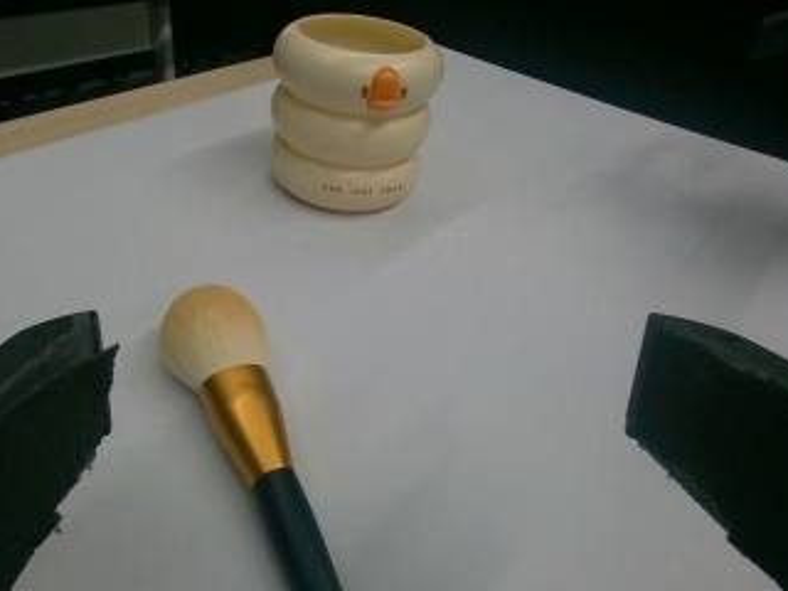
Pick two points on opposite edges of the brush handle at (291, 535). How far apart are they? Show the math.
Real span ≈ 1.5 cm
Opposite edges: (274, 542), (315, 526)
Apparent span = √((315 - 274)² + (542 - 526)²) = 44 px
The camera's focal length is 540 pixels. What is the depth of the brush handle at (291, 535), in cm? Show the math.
Distance = focal length · real span / apparent span = 540 · 1.5 / 44 = 18.4 cm
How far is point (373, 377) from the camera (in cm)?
25.2
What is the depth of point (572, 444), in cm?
23.5
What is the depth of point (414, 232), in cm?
34.3
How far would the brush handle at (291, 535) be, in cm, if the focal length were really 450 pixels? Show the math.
Distance = focal length · real span / apparent span = 450 · 1.5 / 44 = 15.3 cm
